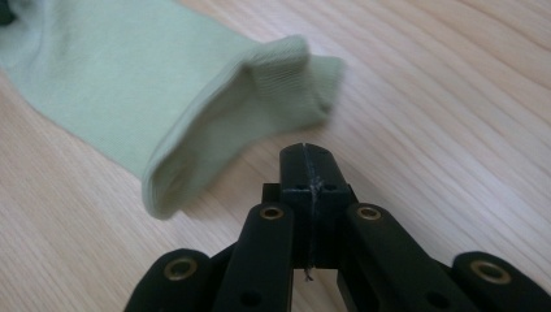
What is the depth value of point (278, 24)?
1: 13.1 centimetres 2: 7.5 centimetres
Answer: 1: 13.1 centimetres
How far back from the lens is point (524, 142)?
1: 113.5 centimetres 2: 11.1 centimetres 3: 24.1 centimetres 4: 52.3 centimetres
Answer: 2: 11.1 centimetres
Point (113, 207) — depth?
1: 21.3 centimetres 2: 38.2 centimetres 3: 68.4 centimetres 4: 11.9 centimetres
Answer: 4: 11.9 centimetres
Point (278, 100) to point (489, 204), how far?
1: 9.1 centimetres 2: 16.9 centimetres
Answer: 1: 9.1 centimetres
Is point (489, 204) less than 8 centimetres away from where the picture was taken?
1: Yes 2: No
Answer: 2: No
